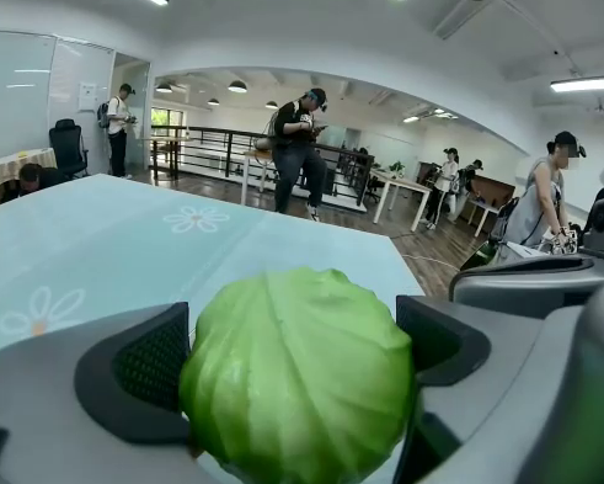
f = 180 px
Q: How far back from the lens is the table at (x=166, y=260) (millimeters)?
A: Depth: 270 millimeters.
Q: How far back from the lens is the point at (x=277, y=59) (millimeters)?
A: Depth: 1970 millimeters.
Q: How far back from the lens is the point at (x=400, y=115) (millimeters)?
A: Depth: 4275 millimeters.
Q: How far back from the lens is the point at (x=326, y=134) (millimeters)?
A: Depth: 4854 millimeters.
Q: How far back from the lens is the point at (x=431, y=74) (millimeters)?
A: Depth: 1827 millimeters.
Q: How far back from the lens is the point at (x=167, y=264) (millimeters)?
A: Depth: 265 millimeters.
